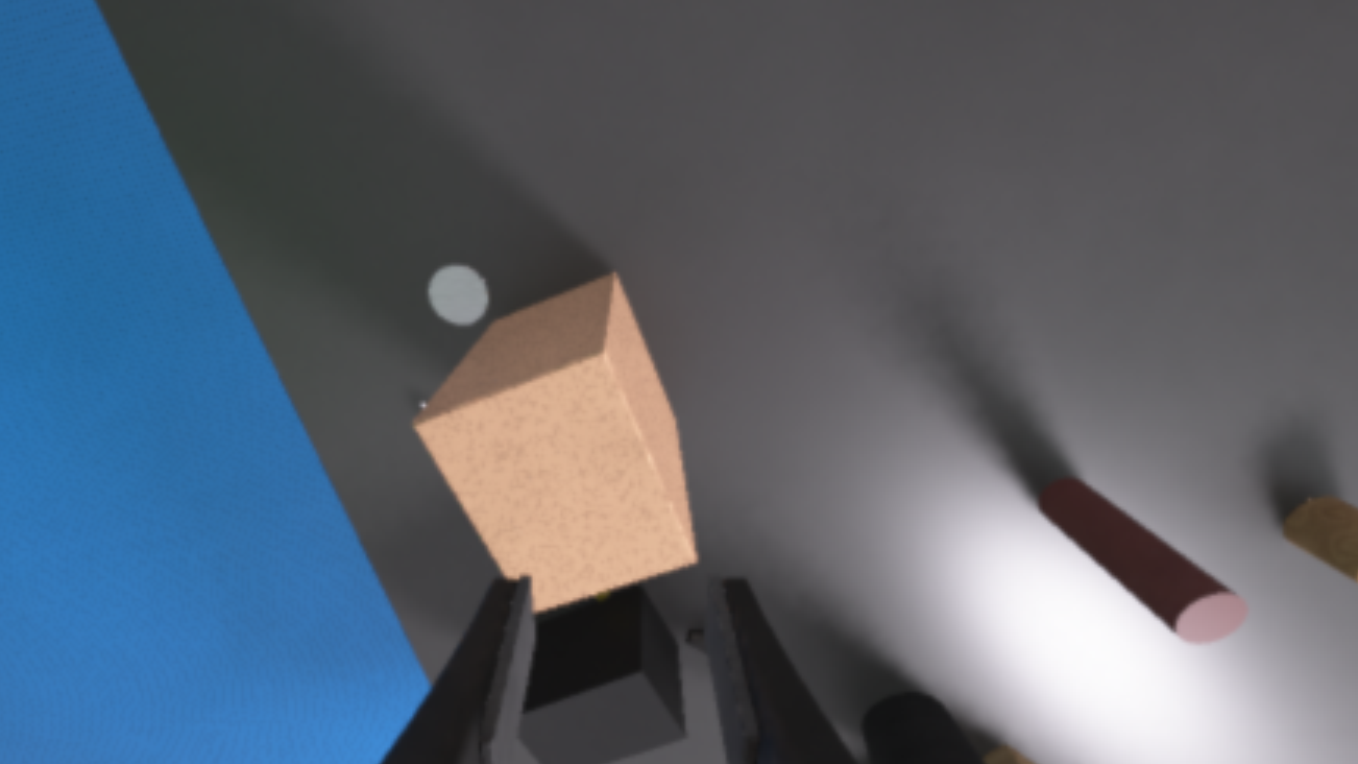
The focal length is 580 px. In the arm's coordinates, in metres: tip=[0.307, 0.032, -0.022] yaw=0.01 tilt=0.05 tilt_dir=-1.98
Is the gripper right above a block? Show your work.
Block: pixel (602, 687)
Where the gripper would land: (624, 458)
Gap right in the picture ≈ -0.008 m
Gap up in the picture ≈ -0.134 m
Picture right, in the arm's axes = (cos(yaw), sin(yaw)) = (cos(0.01), sin(0.01)) = (1.000, 0.010)
Picture up, in the arm's axes = (-sin(yaw), cos(yaw)) = (-0.010, 1.000)
Move = gap right × picture right + gap up × picture up = -0.008 × (1.000, 0.010) + (-0.134) × (-0.010, 1.000) = (-0.007, -0.134) m
Goal = tip + move = (0.307, 0.032) + (-0.007, -0.134) = (0.300, -0.102) m
Length of the move = √((-0.007)² + (-0.134)²) = 0.134 m
Lined up (within 0.02 m)? 0.134 ≥ 0.02, so no
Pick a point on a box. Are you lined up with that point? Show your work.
Box: pixel (564, 449)
Where the gripper would land: (624, 458)
Gap right in the picture ≈ -0.015 m
Gap up in the picture ≈ 0.002 m
Picture right, in the arm's axes = (cos(yaw), sin(yaw)) = (cos(0.01), sin(0.01)) = (1.000, 0.010)
Picture up, in the arm's axes = (-sin(yaw), cos(yaw)) = (-0.010, 1.000)
Move = gap right × picture right + gap up × picture up = -0.015 × (1.000, 0.010) + 0.002 × (-0.010, 1.000) = (-0.015, 0.002) m
Goal = tip + move = (0.307, 0.032) + (-0.015, 0.002) = (0.292, 0.034) m
Length of the move = √((-0.015)² + 0.002²) = 0.015 m
Lined up (within 0.02 m)? 0.015 < 0.02, so yes
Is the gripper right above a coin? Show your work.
Coin: pixel (458, 295)
Where the gripper would land: (624, 458)
Gap right in the picture ≈ -0.067 m
Gap up in the picture ≈ 0.020 m
Picture right, in the arm's axes = (cos(yaw), sin(yaw)) = (cos(0.01), sin(0.01)) = (1.000, 0.010)
Picture up, in the arm's axes = (-sin(yaw), cos(yaw)) = (-0.010, 1.000)
Move = gap right × picture right + gap up × picture up = -0.067 × (1.000, 0.010) + 0.020 × (-0.010, 1.000) = (-0.067, 0.019) m
Goal = tip + move = (0.307, 0.032) + (-0.067, 0.019) = (0.240, 0.051) m
Length of the move = √((-0.067)² + 0.019²) = 0.070 m
Lined up (within 0.02 m)? 0.070 ≥ 0.02, so no
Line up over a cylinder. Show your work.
Cylinder: pixel (1143, 565)
Where the gripper would land: (624, 458)
Gap right in the picture ≈ 0.193 m
Gap up in the picture ≈ -0.065 m
Picture right, in the arm's axes = (cos(yaw), sin(yaw)) = (cos(0.01), sin(0.01)) = (1.000, 0.010)
Picture up, in the arm's axes = (-sin(yaw), cos(yaw)) = (-0.010, 1.000)
Move = gap right × picture right + gap up × picture up = 0.193 × (1.000, 0.010) + (-0.065) × (-0.010, 1.000) = (0.194, -0.063) m
Goal = tip + move = (0.307, 0.032) + (0.194, -0.063) = (0.501, -0.031) m
Length of the move = √(0.194² + (-0.063)²) = 0.204 m
Lined up before the move (within 0.02 m)? 0.204 ≥ 0.02, so no
